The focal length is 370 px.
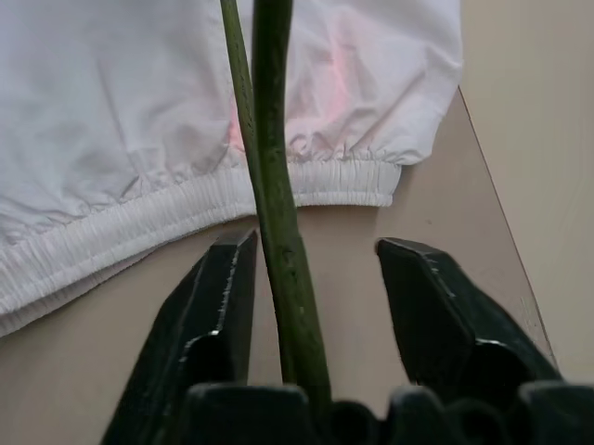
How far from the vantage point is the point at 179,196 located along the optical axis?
0.182m

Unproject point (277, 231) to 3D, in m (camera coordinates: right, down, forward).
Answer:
(-0.003, 0.002, 0.077)

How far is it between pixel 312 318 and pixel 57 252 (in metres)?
0.129

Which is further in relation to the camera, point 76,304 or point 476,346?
point 76,304

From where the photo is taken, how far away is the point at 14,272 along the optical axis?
0.469ft

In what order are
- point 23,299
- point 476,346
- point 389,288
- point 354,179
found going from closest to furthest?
point 476,346 → point 389,288 → point 23,299 → point 354,179

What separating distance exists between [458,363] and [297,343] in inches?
1.17

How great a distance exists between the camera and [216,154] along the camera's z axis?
188mm

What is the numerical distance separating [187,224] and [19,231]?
0.226ft

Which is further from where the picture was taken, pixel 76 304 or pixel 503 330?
pixel 76 304

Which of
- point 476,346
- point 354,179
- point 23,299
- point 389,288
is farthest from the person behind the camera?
point 354,179

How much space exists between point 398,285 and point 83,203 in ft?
0.477

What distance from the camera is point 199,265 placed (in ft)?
0.236

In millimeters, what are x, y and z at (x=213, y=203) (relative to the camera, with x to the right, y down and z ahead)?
(-40, -9, 185)

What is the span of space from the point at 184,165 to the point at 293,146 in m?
0.060

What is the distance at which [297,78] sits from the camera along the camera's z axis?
21.7 cm

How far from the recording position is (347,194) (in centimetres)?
20.8

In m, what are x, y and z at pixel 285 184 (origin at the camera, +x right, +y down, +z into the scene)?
(-0.001, -0.008, 0.078)

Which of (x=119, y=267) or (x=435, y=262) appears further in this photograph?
(x=119, y=267)

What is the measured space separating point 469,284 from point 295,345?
3.6 cm

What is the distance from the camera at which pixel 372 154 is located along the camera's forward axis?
0.214m

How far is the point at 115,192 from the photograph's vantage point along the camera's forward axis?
0.172 meters

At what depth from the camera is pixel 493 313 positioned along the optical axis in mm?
64
